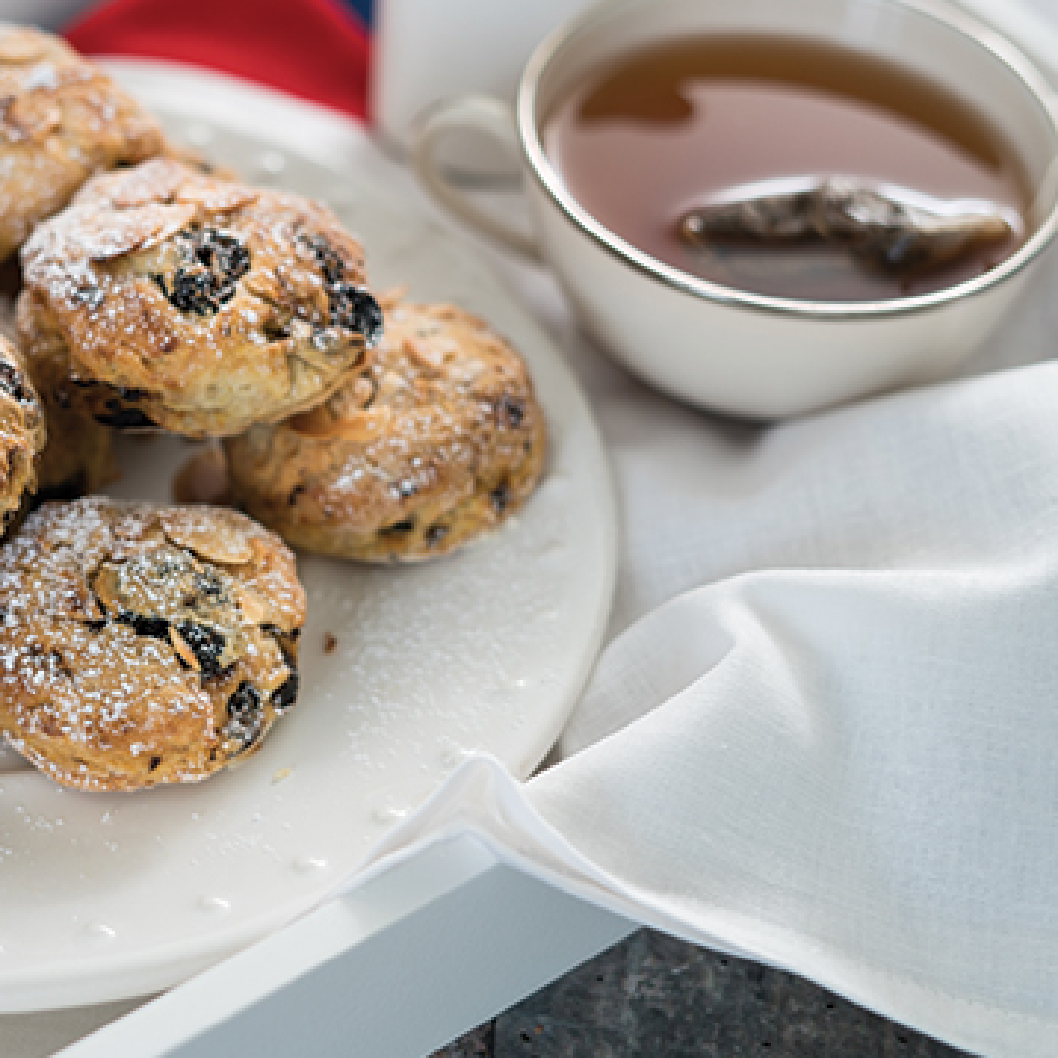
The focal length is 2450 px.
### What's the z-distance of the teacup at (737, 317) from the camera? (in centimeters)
roughly 42.5 cm

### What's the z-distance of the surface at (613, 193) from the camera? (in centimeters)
roughly 45.0 cm

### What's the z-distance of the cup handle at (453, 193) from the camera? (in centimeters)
roughly 48.3 cm

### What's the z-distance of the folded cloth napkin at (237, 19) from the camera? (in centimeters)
roughly 53.3 cm

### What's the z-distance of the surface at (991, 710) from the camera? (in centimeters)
roughly 38.7 cm

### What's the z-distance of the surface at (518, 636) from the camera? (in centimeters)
roughly 41.3 cm

